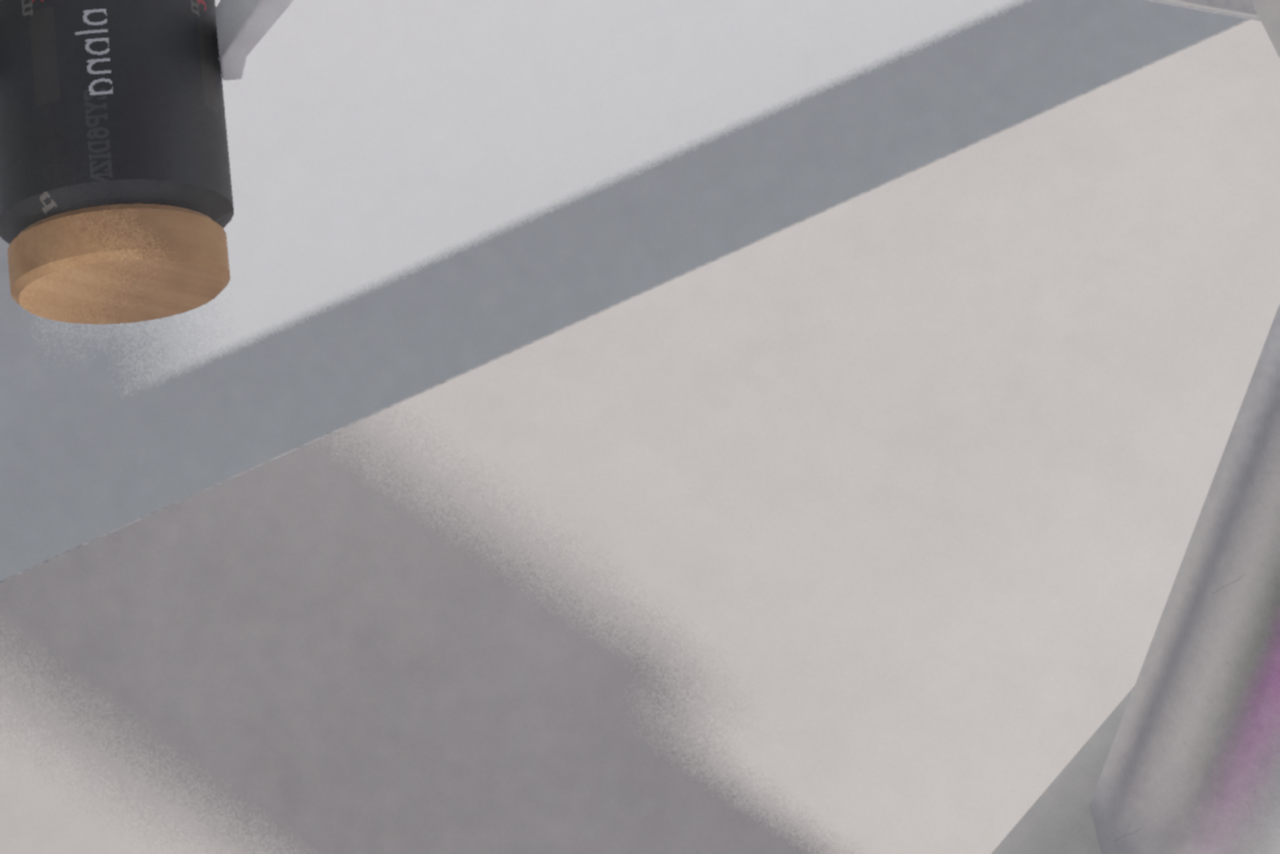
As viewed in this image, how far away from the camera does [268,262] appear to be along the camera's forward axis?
1335mm

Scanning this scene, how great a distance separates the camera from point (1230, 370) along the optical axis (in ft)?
4.251

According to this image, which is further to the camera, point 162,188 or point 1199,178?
point 1199,178

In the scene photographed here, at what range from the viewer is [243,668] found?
1.229 meters

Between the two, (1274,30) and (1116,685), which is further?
(1116,685)

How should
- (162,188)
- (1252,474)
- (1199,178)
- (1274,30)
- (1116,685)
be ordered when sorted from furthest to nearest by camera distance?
(1199,178), (1116,685), (162,188), (1252,474), (1274,30)

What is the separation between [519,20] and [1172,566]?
274mm

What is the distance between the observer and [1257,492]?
775mm

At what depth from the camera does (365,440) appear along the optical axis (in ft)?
4.188

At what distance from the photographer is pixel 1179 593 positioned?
2.754 ft

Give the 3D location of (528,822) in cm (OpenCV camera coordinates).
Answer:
(-3.3, 11.8, 120.1)

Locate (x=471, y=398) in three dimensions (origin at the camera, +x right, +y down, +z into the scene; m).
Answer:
(-0.054, -0.009, 1.286)

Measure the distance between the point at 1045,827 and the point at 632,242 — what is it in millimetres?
533

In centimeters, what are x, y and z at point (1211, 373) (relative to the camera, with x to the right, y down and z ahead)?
(18.4, -1.7, 129.5)

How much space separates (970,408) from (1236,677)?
473 millimetres

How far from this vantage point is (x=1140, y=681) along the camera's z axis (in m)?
0.878

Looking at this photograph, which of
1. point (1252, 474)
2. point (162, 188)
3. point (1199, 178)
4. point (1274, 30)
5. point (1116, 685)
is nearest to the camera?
point (1274, 30)

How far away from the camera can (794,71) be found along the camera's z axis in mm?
1410

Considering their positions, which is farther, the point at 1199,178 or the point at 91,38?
the point at 1199,178

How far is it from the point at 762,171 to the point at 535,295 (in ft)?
0.309

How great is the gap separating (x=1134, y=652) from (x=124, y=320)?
1.140 ft

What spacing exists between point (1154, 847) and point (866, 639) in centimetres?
35.1

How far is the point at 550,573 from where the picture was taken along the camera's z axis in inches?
49.20
